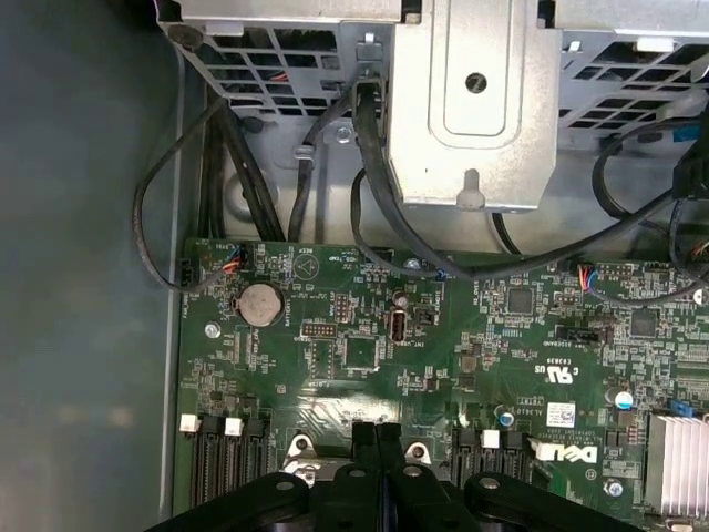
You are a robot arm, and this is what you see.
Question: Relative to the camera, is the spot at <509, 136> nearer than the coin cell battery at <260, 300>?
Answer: Yes

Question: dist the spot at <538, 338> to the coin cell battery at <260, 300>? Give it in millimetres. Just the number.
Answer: 132

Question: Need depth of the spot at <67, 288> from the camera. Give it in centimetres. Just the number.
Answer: 14

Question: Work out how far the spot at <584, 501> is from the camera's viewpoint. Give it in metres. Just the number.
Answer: 0.21

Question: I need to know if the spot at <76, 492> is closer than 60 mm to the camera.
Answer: No

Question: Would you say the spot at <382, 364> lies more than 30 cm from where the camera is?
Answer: No

